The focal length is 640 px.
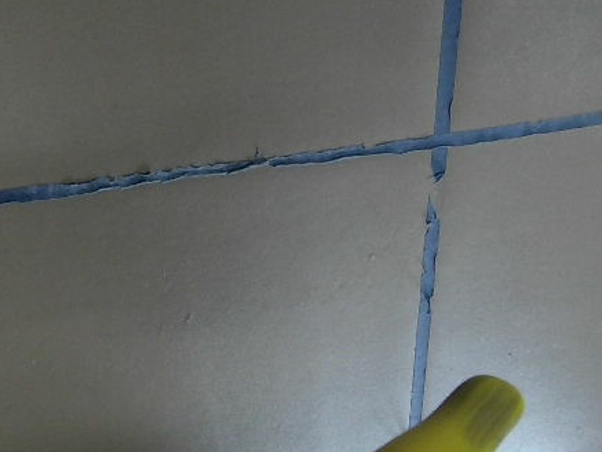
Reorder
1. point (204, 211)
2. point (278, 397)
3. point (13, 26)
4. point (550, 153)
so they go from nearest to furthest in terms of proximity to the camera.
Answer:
point (13, 26), point (204, 211), point (550, 153), point (278, 397)

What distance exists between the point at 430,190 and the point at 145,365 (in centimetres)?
22.0

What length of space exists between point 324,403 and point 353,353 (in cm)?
5.2

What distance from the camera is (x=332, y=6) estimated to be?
321 mm

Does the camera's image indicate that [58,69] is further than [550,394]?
No

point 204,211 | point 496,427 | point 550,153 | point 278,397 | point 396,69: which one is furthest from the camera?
point 278,397

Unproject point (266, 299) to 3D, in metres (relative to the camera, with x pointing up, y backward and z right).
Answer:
(-0.048, -0.422, -0.023)

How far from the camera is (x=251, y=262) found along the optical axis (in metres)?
0.402

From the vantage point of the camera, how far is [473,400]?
242 mm

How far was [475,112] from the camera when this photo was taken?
375mm

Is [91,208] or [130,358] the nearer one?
[91,208]

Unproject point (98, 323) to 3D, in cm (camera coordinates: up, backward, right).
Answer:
(-6.0, -40.3, -12.6)

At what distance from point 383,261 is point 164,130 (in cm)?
17.0

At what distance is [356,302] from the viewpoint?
44.0cm

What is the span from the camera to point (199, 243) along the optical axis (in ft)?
1.265

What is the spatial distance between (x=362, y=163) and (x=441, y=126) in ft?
0.168

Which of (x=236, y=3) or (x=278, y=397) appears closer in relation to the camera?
(x=236, y=3)

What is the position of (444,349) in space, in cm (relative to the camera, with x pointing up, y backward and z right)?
(-9.3, -48.7, 10.9)

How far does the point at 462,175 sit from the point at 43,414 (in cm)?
31.8

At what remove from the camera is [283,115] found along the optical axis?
0.350 metres

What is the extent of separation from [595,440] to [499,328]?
0.699 ft

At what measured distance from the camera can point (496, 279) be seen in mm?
457

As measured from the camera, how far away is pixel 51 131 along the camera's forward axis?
32.8 cm
